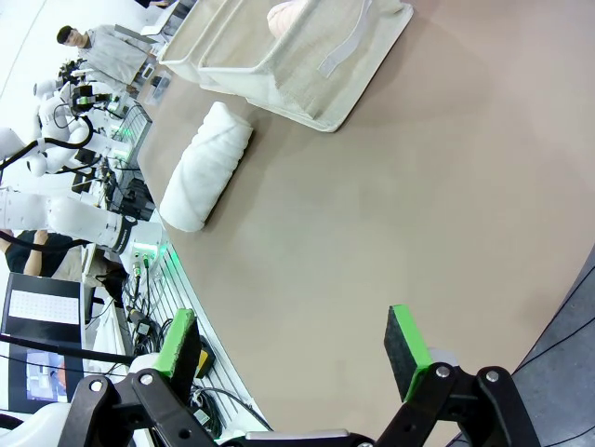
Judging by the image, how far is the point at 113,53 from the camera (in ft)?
8.656

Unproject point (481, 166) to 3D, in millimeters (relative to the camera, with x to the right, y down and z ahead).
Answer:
(162, -57, 268)

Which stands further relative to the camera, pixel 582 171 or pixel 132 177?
pixel 132 177

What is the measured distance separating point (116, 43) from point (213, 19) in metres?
3.020

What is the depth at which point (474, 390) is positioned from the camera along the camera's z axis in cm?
8.8

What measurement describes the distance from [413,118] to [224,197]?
33.6cm

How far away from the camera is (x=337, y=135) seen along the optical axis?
0.403m

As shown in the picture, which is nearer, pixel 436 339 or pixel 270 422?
pixel 436 339

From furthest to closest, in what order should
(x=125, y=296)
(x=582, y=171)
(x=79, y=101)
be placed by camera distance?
(x=125, y=296)
(x=79, y=101)
(x=582, y=171)

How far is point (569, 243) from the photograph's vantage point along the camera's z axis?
199mm

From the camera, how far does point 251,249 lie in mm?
466

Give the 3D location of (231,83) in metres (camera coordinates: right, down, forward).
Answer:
(-0.095, -0.209, 0.444)

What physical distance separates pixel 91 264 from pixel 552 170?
7.772ft

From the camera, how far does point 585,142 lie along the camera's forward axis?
200mm

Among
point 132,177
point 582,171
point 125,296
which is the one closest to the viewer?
point 582,171

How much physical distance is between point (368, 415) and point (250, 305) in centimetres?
21.5

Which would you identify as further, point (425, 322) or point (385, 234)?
point (385, 234)

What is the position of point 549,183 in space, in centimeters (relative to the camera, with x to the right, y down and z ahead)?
(20.4, -3.8, 22.0)

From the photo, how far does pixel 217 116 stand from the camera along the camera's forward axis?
0.501 m

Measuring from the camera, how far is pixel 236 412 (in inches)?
23.10

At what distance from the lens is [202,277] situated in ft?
1.766

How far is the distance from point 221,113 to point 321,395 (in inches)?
16.47
